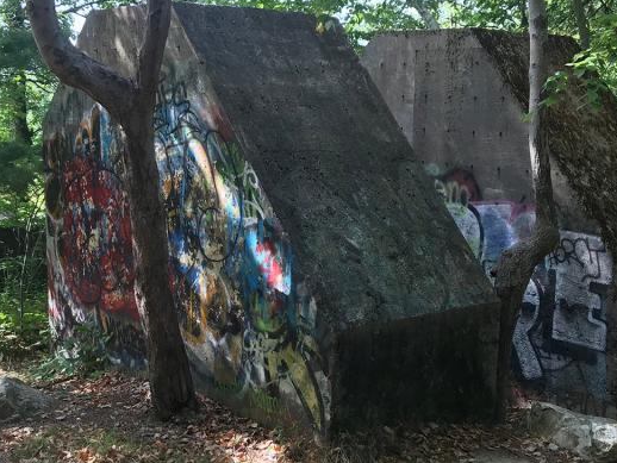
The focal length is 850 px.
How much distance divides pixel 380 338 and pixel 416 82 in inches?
174

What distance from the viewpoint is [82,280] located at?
10.2 m

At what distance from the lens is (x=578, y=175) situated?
908 centimetres

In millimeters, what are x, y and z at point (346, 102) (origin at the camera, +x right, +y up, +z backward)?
(365, 1245, -8402)

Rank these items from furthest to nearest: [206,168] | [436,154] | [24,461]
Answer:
[436,154], [206,168], [24,461]

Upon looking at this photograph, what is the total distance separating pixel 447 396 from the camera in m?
7.43

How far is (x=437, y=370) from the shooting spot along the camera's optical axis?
24.1 ft

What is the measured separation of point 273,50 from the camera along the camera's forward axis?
27.7ft

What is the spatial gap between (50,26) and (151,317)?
98.7 inches

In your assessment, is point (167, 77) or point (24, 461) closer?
point (24, 461)

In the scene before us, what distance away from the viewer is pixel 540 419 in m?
7.61

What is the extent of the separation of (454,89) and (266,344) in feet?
14.0

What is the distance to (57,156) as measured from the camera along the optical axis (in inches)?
414

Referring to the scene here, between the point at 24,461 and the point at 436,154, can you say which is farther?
the point at 436,154

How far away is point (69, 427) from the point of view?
24.8 feet

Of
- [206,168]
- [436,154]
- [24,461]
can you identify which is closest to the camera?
[24,461]

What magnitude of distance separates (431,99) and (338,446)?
4.99 metres

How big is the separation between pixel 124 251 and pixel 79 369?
165cm

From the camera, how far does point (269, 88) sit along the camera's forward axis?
26.4ft

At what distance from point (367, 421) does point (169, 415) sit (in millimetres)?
1856

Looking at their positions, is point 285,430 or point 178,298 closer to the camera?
point 285,430

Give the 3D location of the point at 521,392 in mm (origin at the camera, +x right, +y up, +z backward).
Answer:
(2341, -1772, -9326)

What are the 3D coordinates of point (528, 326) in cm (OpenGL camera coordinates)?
(243, -106, -941)
